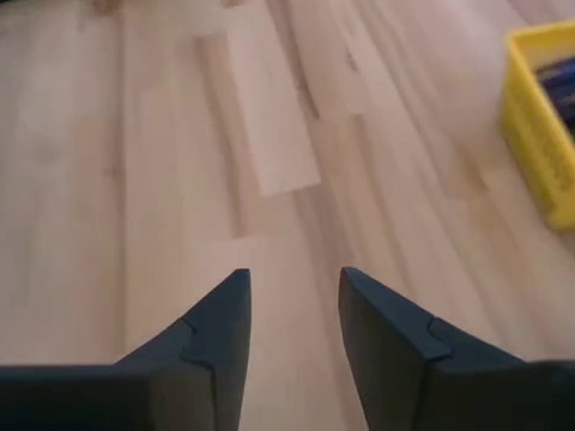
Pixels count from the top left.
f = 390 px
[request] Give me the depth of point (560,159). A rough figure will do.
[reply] 8 inches.
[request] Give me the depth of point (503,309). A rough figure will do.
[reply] 8 inches.
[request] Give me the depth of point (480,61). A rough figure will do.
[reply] 12 inches.
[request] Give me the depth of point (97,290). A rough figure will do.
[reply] 9 inches.
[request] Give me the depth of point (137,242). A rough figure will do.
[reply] 10 inches.
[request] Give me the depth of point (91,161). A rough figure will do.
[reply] 11 inches.
